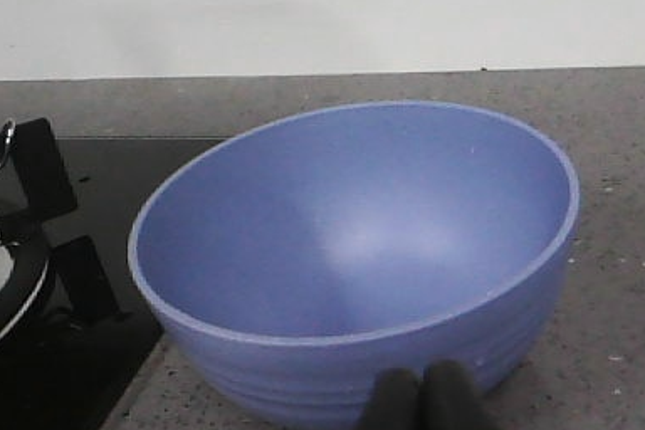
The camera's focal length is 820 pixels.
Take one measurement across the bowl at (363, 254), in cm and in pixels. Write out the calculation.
True size: about 13.1 cm
Edges: (161, 323), (580, 194)
Size in pixels = sqrt((580 - 161)^2 + (323 - 194)^2) = 438 px
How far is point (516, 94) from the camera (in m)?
0.50
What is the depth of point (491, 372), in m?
0.24
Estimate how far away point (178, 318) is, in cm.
22.7
